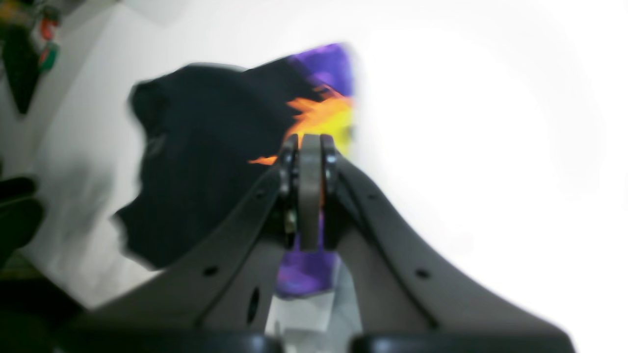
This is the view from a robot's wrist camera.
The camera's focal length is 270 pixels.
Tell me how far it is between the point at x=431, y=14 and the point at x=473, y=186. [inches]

I get 5.9 inches.

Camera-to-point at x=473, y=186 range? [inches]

I'd estimate 8.0 inches.

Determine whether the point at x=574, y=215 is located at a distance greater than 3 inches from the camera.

yes

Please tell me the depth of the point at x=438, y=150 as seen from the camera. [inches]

Approximately 8.5 inches.

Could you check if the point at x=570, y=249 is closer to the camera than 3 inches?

no

